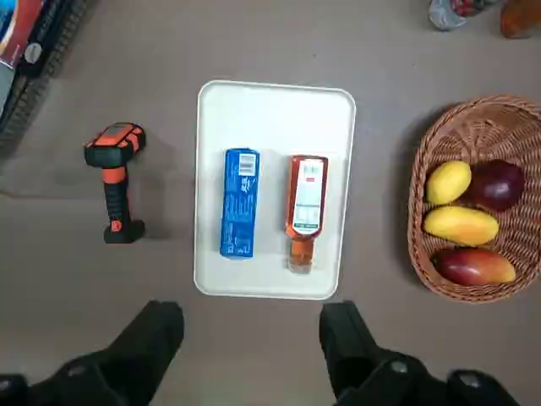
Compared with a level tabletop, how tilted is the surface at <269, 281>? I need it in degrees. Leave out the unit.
0
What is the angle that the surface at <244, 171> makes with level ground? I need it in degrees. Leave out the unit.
1
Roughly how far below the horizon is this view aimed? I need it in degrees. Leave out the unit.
80
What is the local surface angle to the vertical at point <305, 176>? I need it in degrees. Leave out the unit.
86
